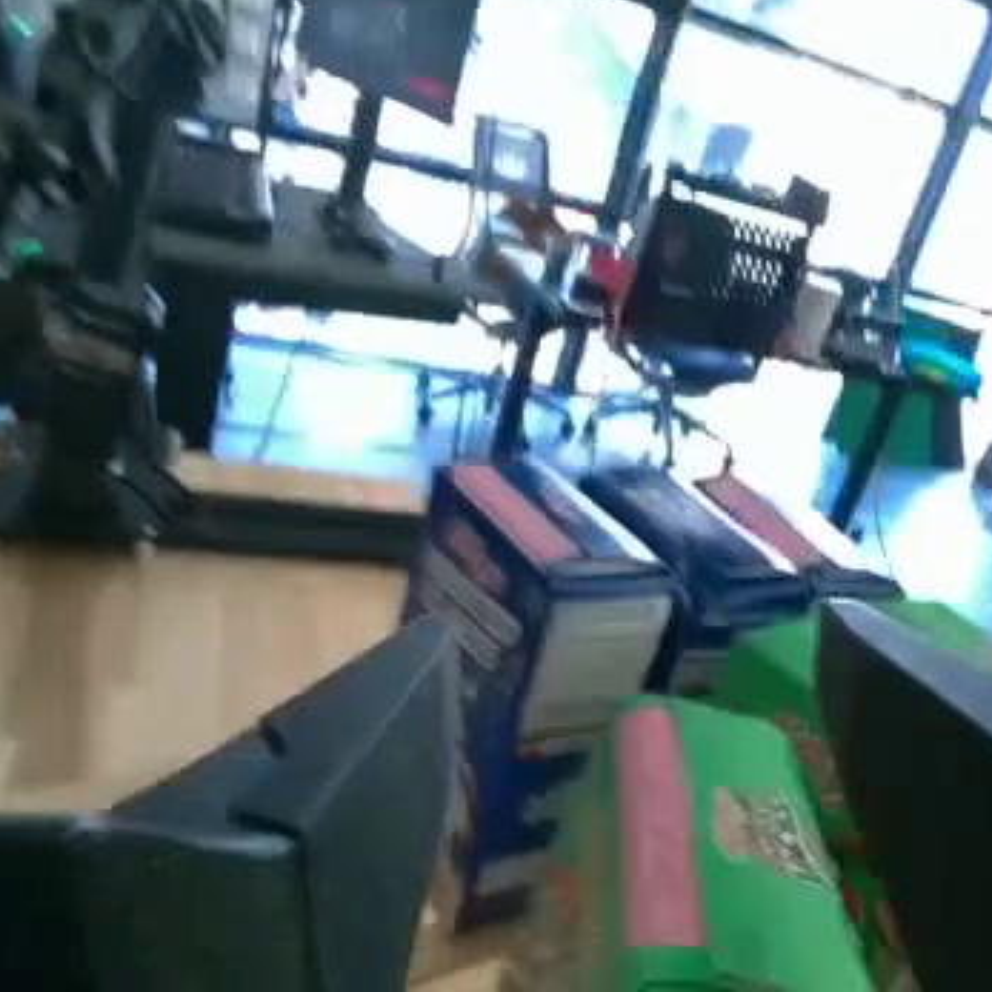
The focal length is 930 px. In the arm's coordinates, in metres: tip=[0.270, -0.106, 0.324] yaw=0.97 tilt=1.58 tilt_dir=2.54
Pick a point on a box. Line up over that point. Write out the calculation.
Box: pixel (541, 587)
Spot straight below the gripper: below the image
Gap right in the image ≈ -0.001 m
Gap up in the image ≈ 0.112 m
Image right, in the arm's axes = (cos(yaw), sin(yaw)) = (cos(0.97), sin(0.97)) = (0.565, 0.825)
Image up, in the arm's axes = (-sin(yaw), cos(yaw)) = (-0.825, 0.565)
Move = gap right * image right + gap up * image up = -0.001 * (0.565, 0.825) + 0.112 * (-0.825, 0.565) = (-0.093, 0.062) m
New position = tip + move = (0.270, -0.106) + (-0.093, 0.062) = (0.177, -0.044) m
Length of the move = sqrt((-0.093)^2 + 0.062^2) = 0.112 m
Already lined up (within 0.02 m)? 0.112 >= 0.02, so no
